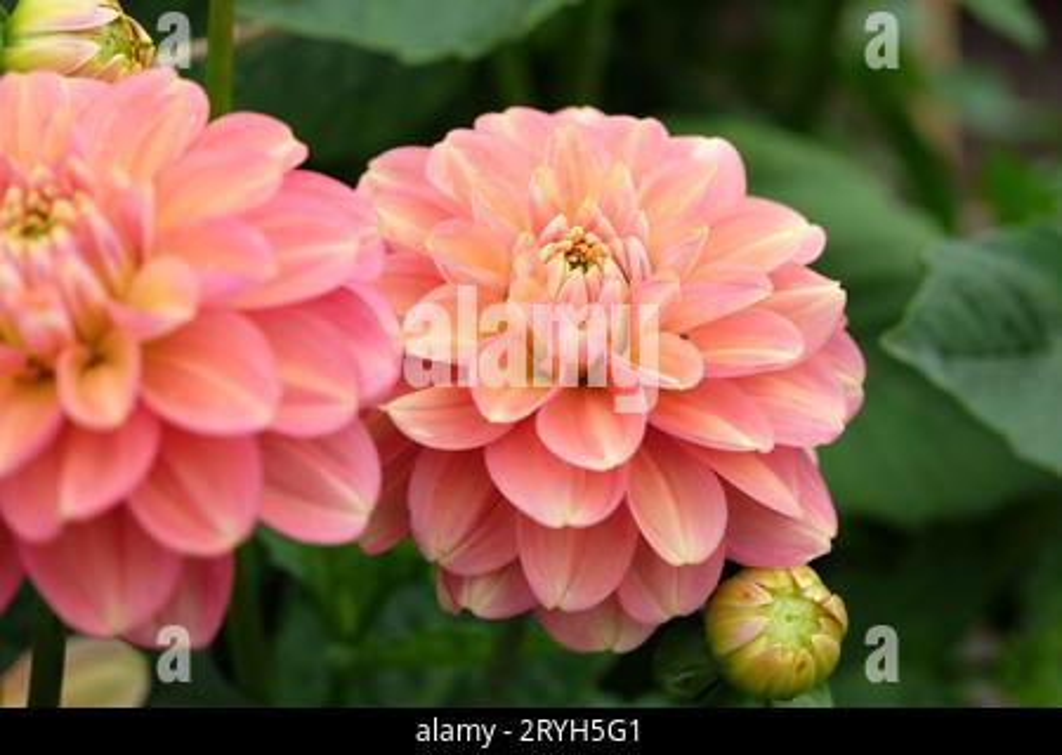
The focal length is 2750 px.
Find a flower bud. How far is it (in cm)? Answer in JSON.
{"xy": [775, 631], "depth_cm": 54.1}
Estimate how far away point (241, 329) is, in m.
0.475
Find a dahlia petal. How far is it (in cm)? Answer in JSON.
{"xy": [102, 574], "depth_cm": 46.8}
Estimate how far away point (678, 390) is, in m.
0.519
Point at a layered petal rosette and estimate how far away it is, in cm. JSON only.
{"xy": [605, 369], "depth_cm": 52.0}
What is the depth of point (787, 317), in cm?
53.2
